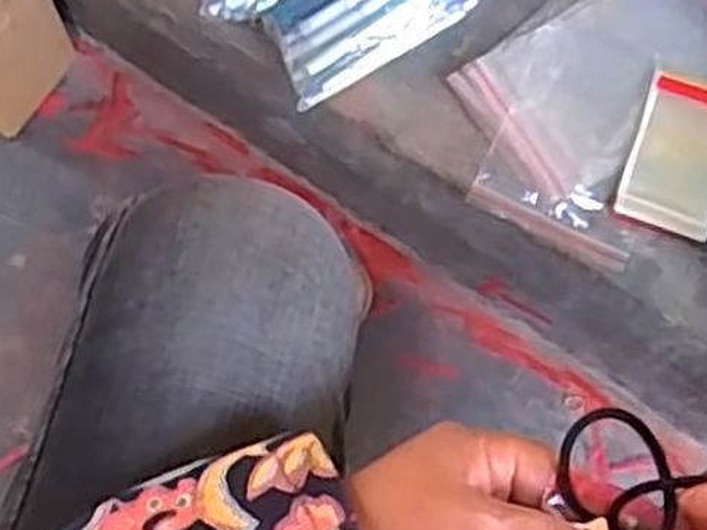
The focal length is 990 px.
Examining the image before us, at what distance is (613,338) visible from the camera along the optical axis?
77.4cm

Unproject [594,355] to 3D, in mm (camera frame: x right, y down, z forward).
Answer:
(194, 73, 814)

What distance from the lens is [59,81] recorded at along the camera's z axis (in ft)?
3.086

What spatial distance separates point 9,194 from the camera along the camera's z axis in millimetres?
911

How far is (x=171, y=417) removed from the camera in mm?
365

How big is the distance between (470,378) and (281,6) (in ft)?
1.195

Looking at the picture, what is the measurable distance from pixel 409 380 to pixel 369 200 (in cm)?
16.1

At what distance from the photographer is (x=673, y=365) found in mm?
753

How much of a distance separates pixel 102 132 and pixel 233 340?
2.016 feet

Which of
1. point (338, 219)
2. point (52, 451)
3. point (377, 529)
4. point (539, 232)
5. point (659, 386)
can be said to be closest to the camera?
point (377, 529)

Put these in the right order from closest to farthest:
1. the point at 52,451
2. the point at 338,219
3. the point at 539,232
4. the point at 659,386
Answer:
the point at 52,451, the point at 539,232, the point at 659,386, the point at 338,219

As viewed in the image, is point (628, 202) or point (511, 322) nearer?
point (628, 202)

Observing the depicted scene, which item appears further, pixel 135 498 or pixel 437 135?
pixel 437 135

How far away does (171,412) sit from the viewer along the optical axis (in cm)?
36.5

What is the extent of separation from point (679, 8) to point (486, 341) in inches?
12.19

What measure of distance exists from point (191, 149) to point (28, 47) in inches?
6.67

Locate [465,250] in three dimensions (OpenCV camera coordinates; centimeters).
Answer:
(9.0, -1.2, 80.6)

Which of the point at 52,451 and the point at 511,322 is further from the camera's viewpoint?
the point at 511,322

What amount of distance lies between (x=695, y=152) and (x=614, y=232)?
0.083 meters

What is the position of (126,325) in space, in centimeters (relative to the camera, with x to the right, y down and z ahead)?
(-8.7, 2.3, 37.5)

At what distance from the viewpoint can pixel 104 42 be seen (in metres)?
0.918

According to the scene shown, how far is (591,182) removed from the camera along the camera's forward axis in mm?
715

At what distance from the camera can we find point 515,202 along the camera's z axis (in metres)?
0.706
